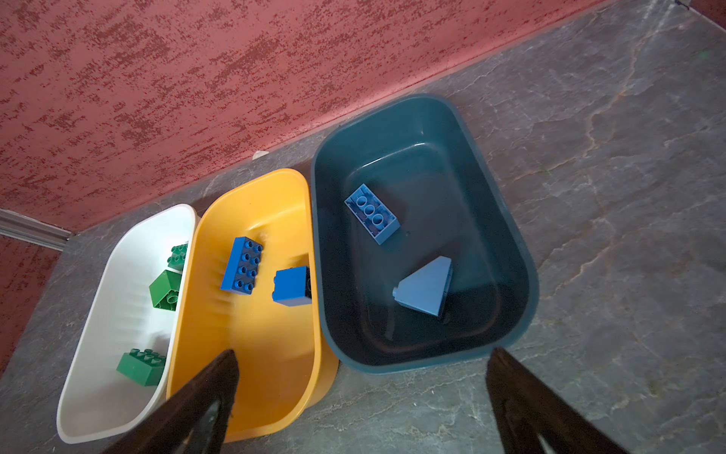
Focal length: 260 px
Relative to the teal container near (452, 177), is the white container near (117, 314) on the left or the right in the image?
=> Left
Can you say whether moving the gripper left would take it away from the yellow container near (267, 354)?
=> No
Will moving the gripper forward by 90 mm overshoot the yellow container near (267, 354) at the fingertips?
=> No
is the white container near (117, 314) down or up from the teal container near (452, 177) in the photo? one word answer
=> Down
Looking at the picture, is the teal container near (452, 177) down or up from the yellow container near (267, 354)? Just say which.
=> Up
